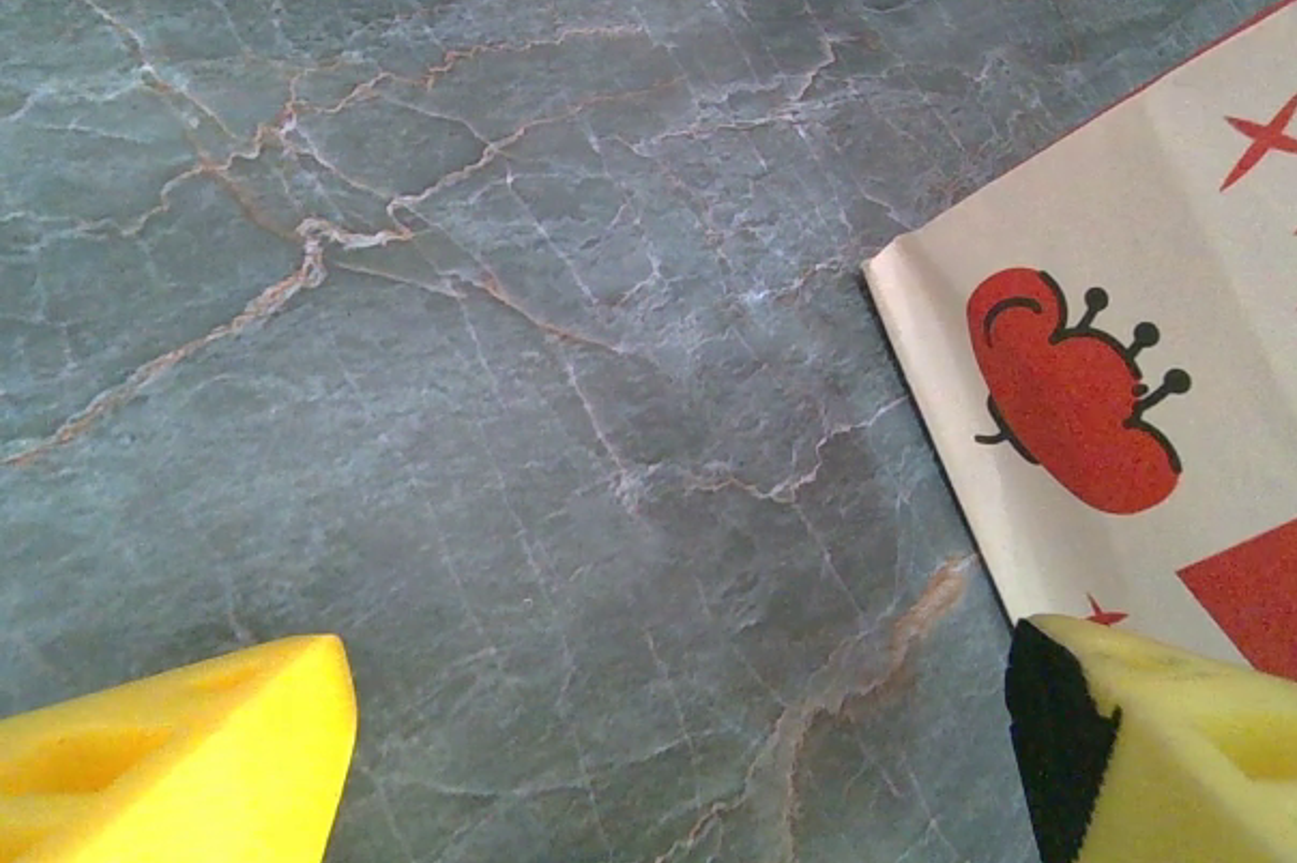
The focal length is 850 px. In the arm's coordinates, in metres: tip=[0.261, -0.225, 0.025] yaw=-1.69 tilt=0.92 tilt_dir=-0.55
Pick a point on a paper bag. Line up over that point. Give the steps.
Paper bag: pixel (1132, 327)
Spot straight below the gripper: (614, 664)
Error right in the picture: about 0.055 m
Error up in the picture: about 0.041 m
Picture right, in the arm's axes = (cos(yaw), sin(yaw)) = (cos(-1.69), sin(-1.69)) = (-0.119, -0.993)
Picture up, in the arm's axes = (-sin(yaw), cos(yaw)) = (0.993, -0.119)
Move = error right * picture right + error up * picture up = 0.055 * (-0.119, -0.993) + 0.041 * (0.993, -0.119) = (0.034, -0.059) m
Target = tip + move = (0.261, -0.225) + (0.034, -0.059) = (0.295, -0.284) m
Distance to move = sqrt(0.034^2 + (-0.059)^2) = 0.068 m
Lined up before the move (within 0.02 m)? 0.068 >= 0.02, so no
